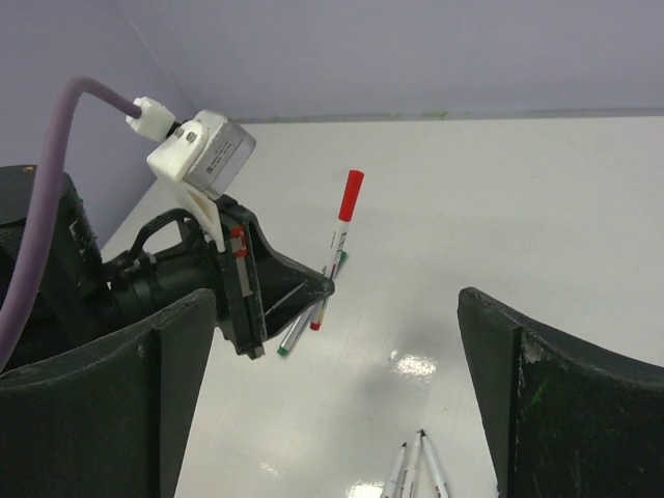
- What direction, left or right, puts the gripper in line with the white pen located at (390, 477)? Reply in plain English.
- Right, judging by the image.
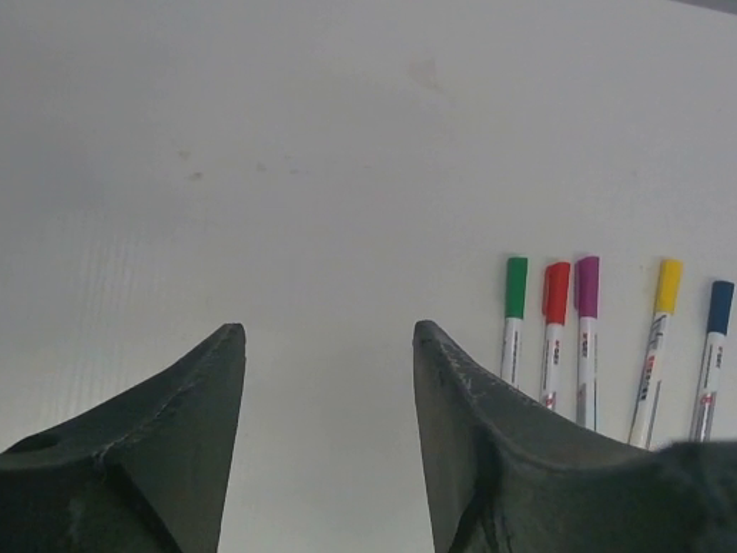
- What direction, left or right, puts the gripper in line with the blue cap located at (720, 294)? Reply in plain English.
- Right, judging by the image.
